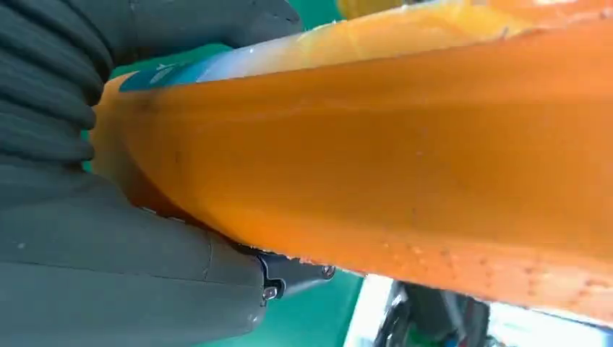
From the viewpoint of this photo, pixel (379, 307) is 72.4 cm away.
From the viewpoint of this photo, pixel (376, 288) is 72.6 cm away.
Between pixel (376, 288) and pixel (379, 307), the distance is 4.6 cm.
